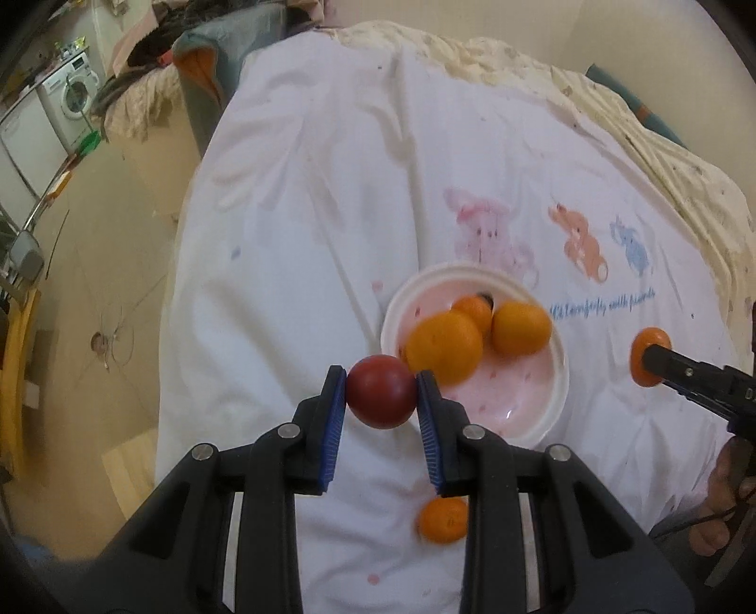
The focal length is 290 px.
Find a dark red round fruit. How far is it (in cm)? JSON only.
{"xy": [382, 399], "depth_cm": 11.1}
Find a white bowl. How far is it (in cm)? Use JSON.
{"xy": [544, 416], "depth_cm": 23.0}
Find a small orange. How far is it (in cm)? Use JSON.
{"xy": [442, 520], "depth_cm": 17.6}
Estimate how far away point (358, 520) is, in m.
0.180
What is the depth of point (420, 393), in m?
0.104
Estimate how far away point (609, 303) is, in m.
0.323
